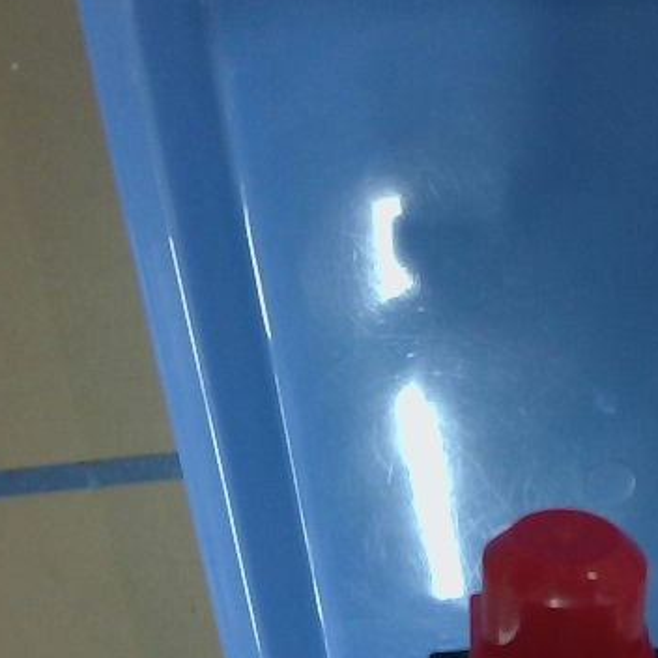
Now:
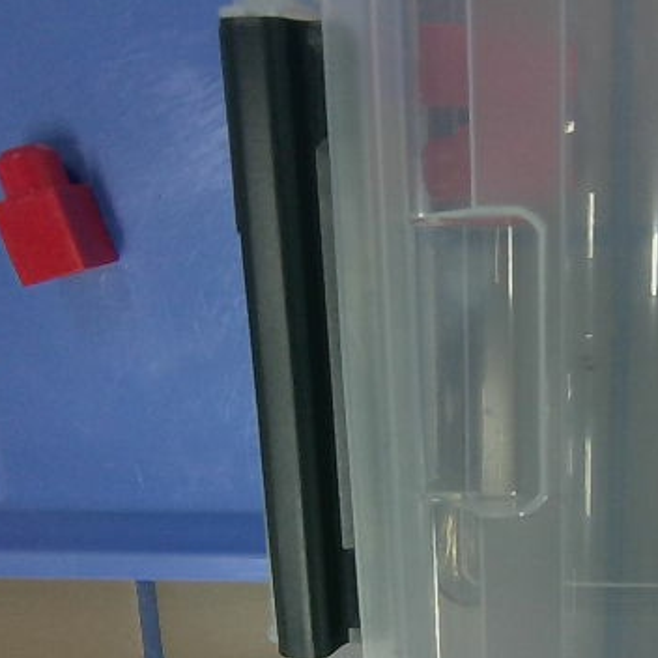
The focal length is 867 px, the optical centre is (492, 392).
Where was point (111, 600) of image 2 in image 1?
out of view
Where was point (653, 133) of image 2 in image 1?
out of view
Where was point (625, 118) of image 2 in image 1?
out of view
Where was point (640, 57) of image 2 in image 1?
out of view
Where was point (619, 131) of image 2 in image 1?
out of view
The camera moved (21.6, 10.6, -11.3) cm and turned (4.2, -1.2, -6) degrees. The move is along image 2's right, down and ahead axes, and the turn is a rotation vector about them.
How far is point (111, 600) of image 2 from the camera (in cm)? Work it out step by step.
Same point in image 1: out of view, so can't triangulate
Depth ≈ 44.8 cm
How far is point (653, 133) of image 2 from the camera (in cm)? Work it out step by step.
Same point in image 1: out of view, so can't triangulate
Depth ≈ 37.7 cm
